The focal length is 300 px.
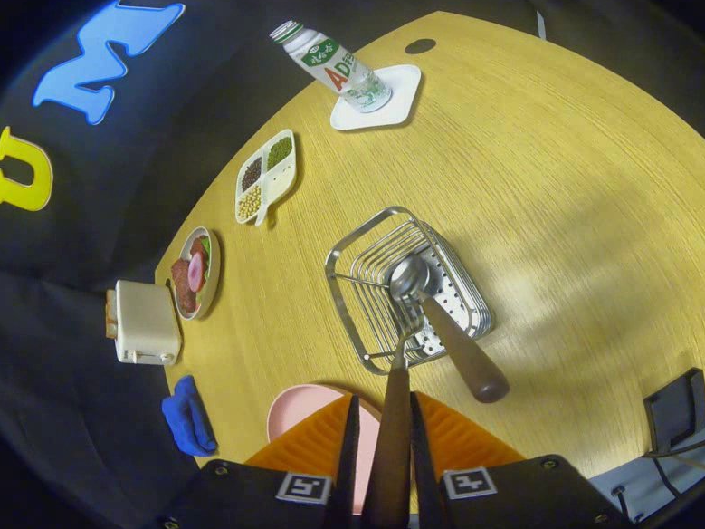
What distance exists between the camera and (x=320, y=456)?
8.0 cm

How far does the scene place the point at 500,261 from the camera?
0.696 feet

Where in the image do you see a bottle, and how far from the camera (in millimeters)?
[331,65], 272 millimeters

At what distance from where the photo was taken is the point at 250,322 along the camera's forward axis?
0.41 metres

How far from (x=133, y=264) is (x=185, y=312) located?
0.57m

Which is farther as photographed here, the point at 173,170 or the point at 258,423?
the point at 173,170

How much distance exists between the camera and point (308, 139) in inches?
17.34

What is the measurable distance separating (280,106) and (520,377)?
682mm

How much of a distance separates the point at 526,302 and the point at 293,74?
0.62 meters

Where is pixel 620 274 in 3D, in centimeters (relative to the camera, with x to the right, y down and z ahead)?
(18.7, 0.4, 14.6)

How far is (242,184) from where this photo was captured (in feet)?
1.71

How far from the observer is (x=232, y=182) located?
0.59 metres

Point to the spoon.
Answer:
[463,353]

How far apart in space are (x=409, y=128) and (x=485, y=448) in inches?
13.69

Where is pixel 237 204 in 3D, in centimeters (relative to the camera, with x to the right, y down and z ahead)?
(-21.2, -12.7, 50.7)

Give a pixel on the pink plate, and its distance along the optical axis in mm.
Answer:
(299,404), 295 mm

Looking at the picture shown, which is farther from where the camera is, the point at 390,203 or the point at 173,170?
the point at 173,170

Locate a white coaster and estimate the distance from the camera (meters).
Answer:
[398, 101], 0.324 meters

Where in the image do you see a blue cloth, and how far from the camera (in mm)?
[188,415], 447 mm

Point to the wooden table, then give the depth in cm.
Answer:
(592, 216), 16.8 cm

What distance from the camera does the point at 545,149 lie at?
0.20m

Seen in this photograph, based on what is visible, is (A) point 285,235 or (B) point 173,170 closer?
(A) point 285,235

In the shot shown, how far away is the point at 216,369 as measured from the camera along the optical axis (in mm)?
457
